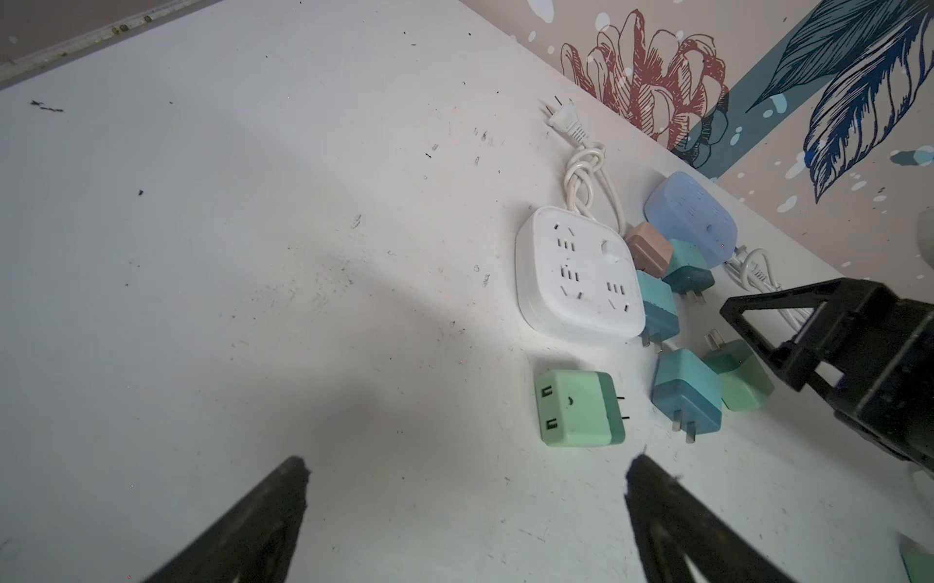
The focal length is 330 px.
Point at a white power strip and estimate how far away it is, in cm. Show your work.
Location: (575, 270)
Edges: (574, 212), (584, 342)
Size in pixels = sqrt((584 - 574)^2 + (342 - 212)^2) = 130 px
True size: about 10.0 cm
Distance from the camera = focal length * true size / size in pixels = 330 * 10.0 / 130 = 25.4 cm
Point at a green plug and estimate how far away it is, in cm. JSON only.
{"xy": [747, 387], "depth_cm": 26.9}
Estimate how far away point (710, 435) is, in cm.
26.3
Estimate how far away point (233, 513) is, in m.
0.071
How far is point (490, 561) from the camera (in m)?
0.166
